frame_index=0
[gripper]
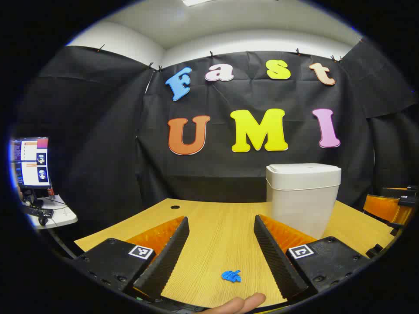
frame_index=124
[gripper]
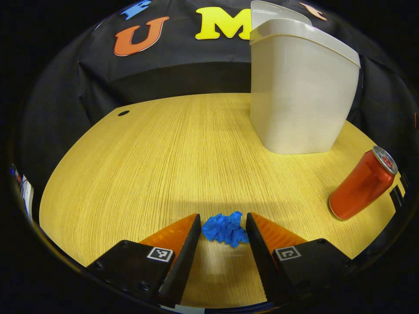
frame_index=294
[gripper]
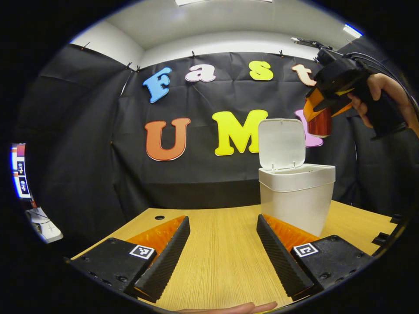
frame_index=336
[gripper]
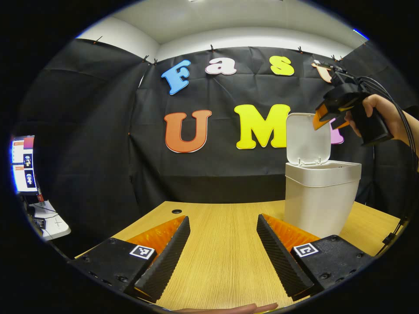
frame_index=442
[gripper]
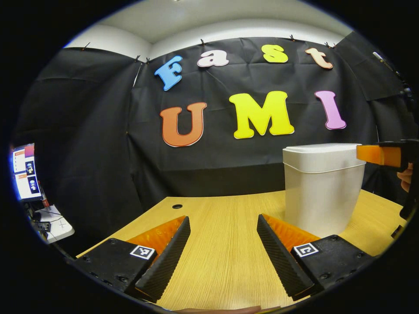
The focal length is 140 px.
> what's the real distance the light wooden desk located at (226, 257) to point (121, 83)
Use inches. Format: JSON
{"value_in": 45.1}
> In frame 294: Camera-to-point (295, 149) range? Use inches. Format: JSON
{"value_in": 16.5}
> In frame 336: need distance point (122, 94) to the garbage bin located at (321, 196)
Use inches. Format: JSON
{"value_in": 42.2}
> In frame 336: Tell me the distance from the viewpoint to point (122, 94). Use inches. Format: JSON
{"value_in": 26.5}
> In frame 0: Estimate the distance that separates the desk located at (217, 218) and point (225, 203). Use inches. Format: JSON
{"value_in": 7.6}
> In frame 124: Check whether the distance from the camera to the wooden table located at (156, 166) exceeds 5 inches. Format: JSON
{"value": true}
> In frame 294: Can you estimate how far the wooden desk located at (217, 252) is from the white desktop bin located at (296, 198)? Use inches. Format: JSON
{"value_in": 11.2}
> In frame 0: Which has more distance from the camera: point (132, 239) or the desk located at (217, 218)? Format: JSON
{"value": "desk located at (217, 218)"}
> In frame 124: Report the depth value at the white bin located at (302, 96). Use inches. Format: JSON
{"value_in": 5.6}
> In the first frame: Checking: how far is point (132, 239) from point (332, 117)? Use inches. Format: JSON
{"value_in": 42.1}
